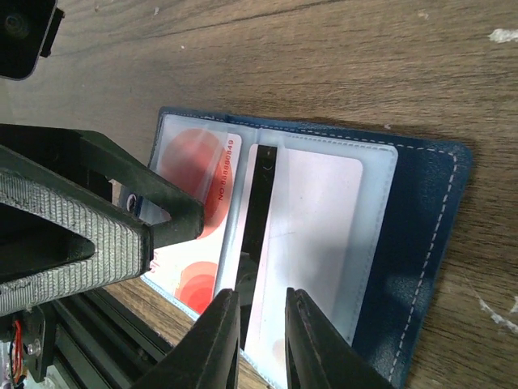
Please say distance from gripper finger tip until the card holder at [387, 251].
Approximately 42mm.

